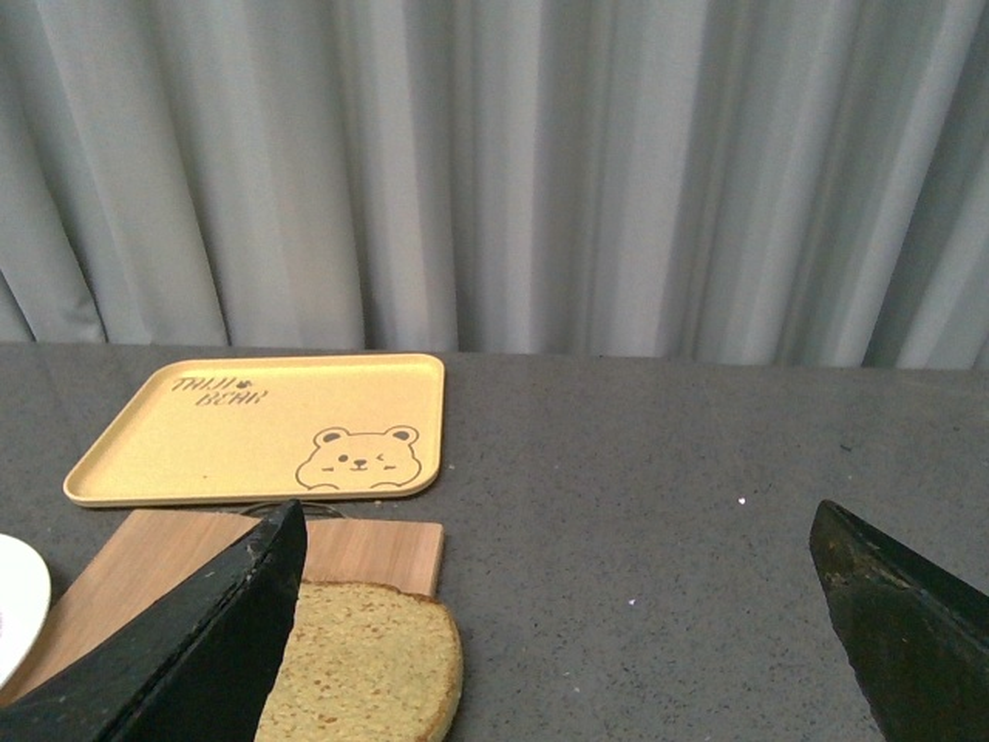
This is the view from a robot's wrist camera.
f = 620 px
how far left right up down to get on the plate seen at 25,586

12.4 inches left, 9.7 inches down.

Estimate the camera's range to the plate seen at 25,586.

15.6 inches.

